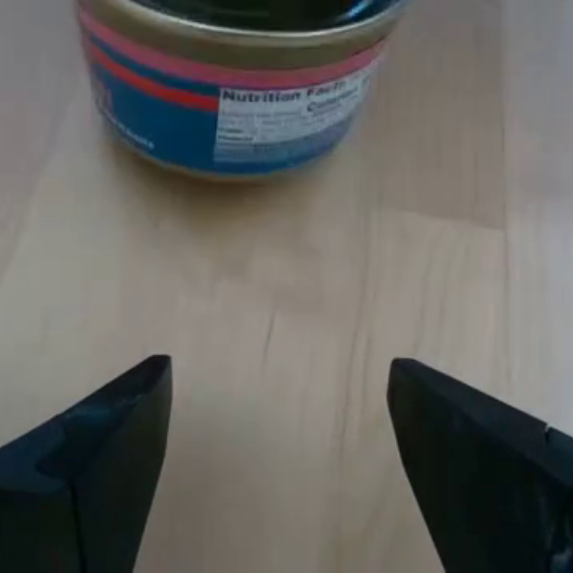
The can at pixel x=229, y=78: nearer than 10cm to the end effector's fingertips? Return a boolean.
True
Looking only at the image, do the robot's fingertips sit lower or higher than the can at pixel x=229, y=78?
Lower
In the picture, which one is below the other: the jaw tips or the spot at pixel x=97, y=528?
The spot at pixel x=97, y=528
